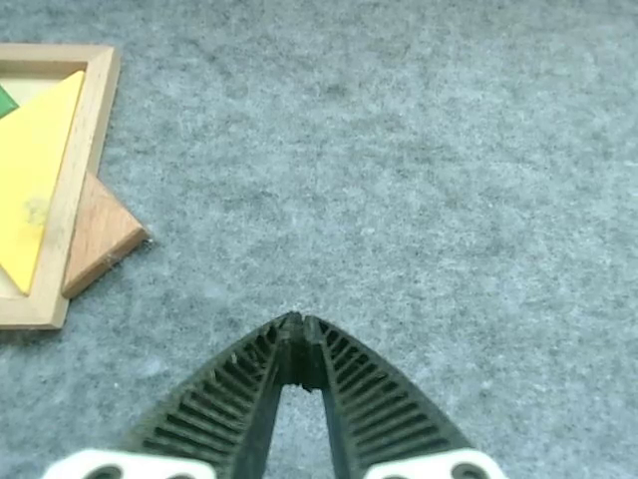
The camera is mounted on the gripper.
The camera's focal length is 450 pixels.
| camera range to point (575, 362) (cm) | 16.1 |
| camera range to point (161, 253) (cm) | 16.9 |
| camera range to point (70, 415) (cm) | 14.7 |
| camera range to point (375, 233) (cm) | 17.6 |
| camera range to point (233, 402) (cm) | 9.0 |
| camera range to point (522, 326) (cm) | 16.4 |
